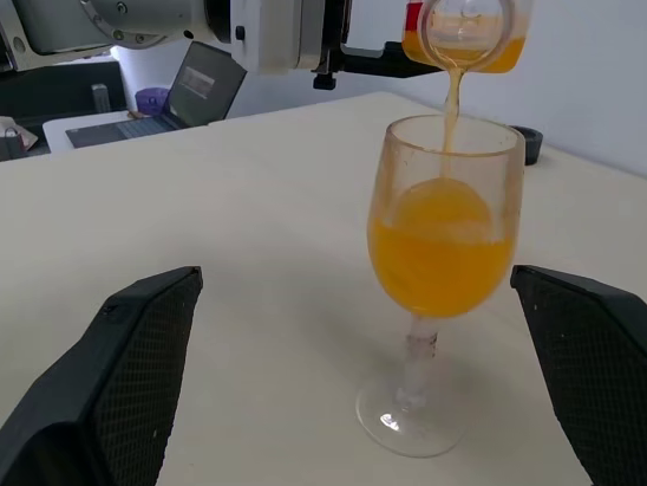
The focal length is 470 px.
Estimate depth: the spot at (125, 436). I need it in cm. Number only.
6.3
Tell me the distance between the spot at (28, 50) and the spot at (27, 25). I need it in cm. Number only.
1.2
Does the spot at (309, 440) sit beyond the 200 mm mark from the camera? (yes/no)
yes
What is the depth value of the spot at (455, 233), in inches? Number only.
7.7
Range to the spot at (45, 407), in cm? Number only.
5.6
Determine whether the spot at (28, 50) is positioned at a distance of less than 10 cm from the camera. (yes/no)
no
